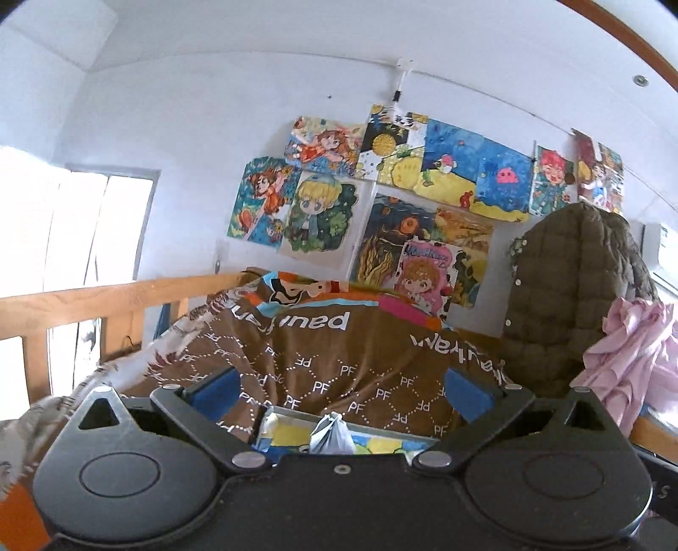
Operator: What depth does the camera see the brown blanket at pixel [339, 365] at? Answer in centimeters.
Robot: I'd estimate 72.0 cm.
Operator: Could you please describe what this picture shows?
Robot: A black gripper with blue pads is in front of a brown patterned blanket and a wooden rail, in a room with colourful drawings on a white wall and a dark quilted coat hanging beside pink fabric.
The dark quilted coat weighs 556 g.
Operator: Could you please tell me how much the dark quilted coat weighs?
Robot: The dark quilted coat weighs 556 g.
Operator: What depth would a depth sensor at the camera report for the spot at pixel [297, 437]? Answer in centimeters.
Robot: 53.0 cm, roughly.
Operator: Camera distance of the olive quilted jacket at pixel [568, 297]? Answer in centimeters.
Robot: I'd say 78.8 cm.
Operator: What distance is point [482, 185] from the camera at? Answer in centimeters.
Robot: I'd say 121.2 cm.
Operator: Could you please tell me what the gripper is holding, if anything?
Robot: Nothing
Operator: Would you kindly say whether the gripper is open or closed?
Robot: The gripper is open.
